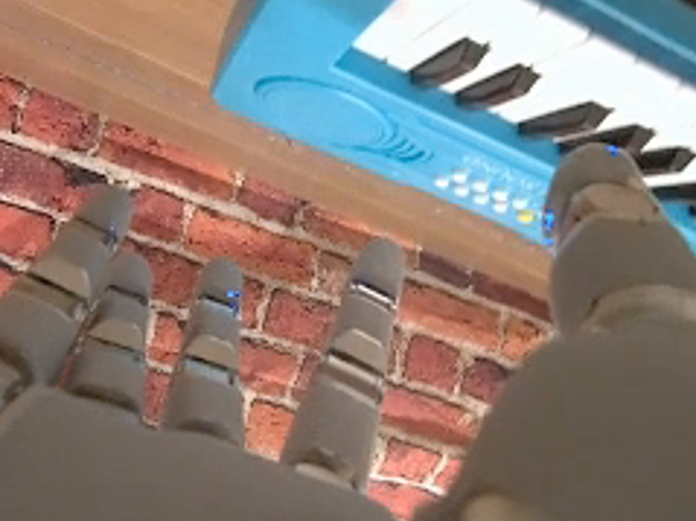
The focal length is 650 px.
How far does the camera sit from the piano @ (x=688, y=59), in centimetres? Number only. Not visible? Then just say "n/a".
19.7

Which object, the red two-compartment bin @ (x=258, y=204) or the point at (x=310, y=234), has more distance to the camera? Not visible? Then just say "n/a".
n/a

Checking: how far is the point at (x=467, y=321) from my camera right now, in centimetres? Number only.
95.5

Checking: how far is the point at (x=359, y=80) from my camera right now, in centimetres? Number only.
23.3

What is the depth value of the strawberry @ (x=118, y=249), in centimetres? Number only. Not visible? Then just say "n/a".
n/a

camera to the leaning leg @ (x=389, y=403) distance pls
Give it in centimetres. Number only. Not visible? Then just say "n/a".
n/a

